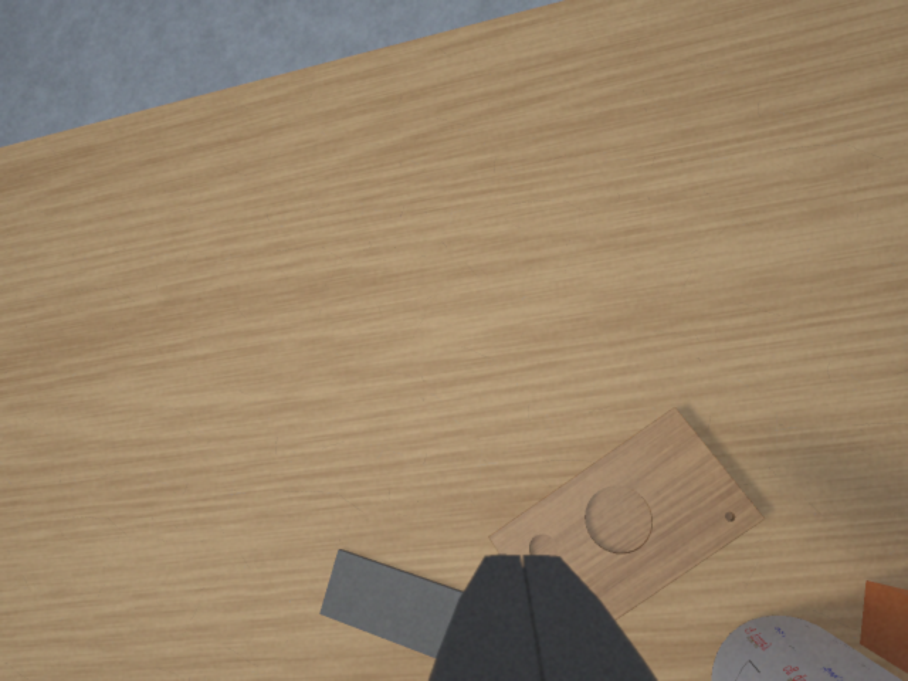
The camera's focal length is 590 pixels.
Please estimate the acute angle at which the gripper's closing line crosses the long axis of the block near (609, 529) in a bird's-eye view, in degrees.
34 deg
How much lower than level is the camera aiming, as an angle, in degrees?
72 deg
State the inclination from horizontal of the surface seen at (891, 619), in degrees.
90 deg
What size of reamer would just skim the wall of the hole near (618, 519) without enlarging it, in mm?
32 mm
